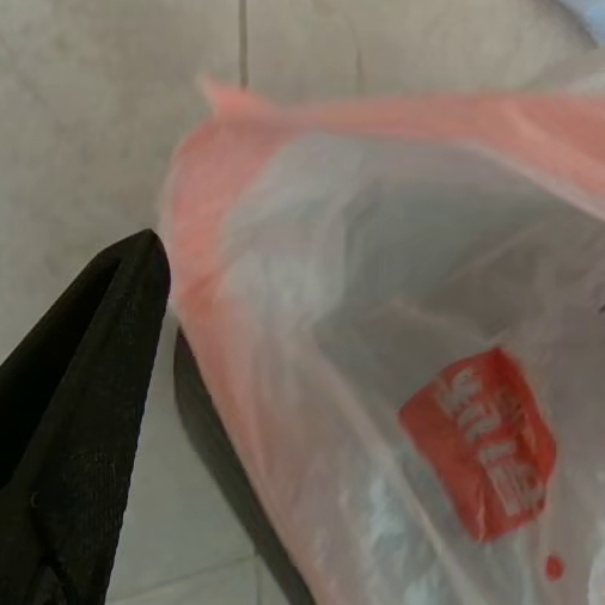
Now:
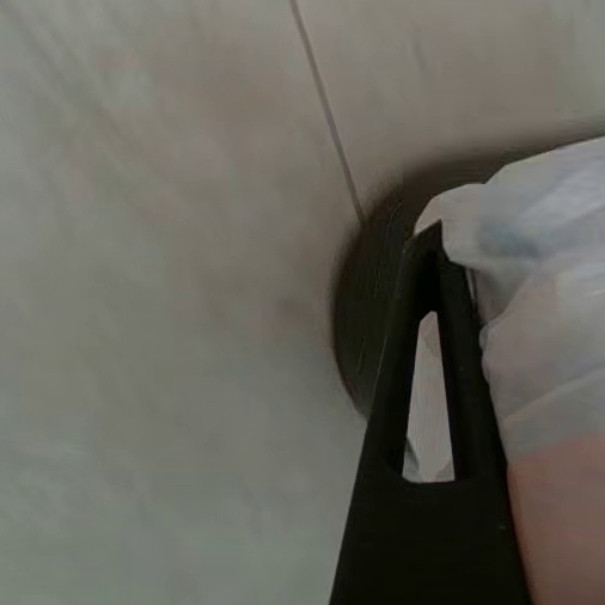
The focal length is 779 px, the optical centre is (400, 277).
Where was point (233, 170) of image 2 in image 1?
[121, 129]
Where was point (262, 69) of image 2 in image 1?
[186, 33]
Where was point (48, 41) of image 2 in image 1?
out of view
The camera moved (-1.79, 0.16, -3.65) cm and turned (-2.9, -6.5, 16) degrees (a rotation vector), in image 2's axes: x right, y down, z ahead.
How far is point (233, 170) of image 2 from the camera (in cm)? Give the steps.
In image 1: (121, 129)
Lens distortion: small
Corrected for the turn = (121, 129) rotated by (2.9, 6.5, -16) degrees = (180, 163)
Parallax in x = 180 - 233 = -53 px
Pixels from centre = 180 - 400 = -220 px
Depth = (focal length * move right - pixels from centre * move ahead) / parallax = (779 * (-1.79) - (-220) * (-3.65)) / (-53) = (-1394.41 - 803) / (-53) = -2197.41 / (-53) = 41.5 cm
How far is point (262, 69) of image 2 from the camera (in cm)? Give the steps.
In image 1: (186, 33)
Lens distortion: small
Corrected for the turn = (186, 33) rotated by (2.9, 6.5, -16) degrees = (212, 53)
Parallax in x = 212 - 262 = -50 px
Pixels from centre = 212 - 400 = -188 px
Depth = (focal length * move right - pixels from centre * move ahead) / parallax = (779 * (-1.79) - (-188) * (-3.65)) / (-50) = (-1394.41 - 686.2) / (-50) = -2080.61 / (-50) = 41.6 cm
